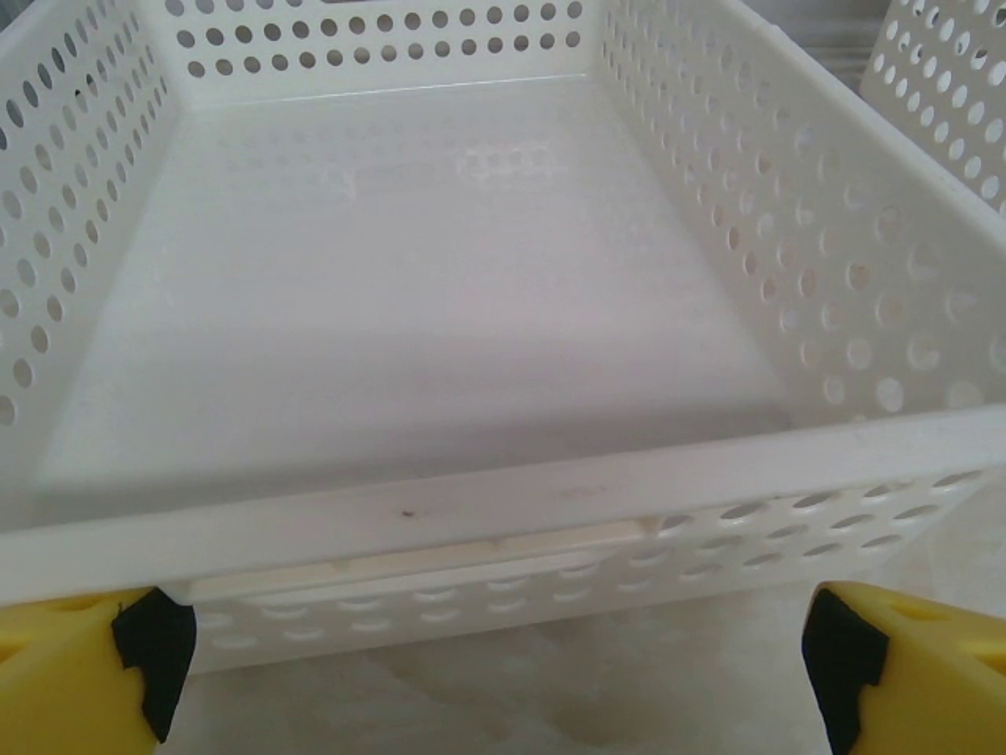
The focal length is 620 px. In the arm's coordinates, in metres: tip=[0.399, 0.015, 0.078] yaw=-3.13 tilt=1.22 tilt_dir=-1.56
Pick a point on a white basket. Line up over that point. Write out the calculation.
White basket: pixel (613, 323)
Where the gripper would land: (494, 726)
Gap right in the picture ≈ 0.041 m
Gap up in the picture ≈ 0.129 m
Picture right, in the arm's axes = (cos(yaw), sin(yaw)) = (cos(-3.13), sin(-3.13)) = (-1.000, -0.012)
Picture up, in the arm's axes = (-sin(yaw), cos(yaw)) = (0.012, -1.000)
Move = gap right * picture right + gap up * picture up = 0.041 * (-1.000, -0.012) + 0.129 * (0.012, -1.000) = (-0.039, -0.129) m
Target = tip + move = (0.399, 0.015) + (-0.039, -0.129) = (0.360, -0.114) m
Distance to move = sqrt((-0.039)^2 + (-0.129)^2) = 0.135 m
Already lined up (within 0.02 m)? 0.135 >= 0.02, so no
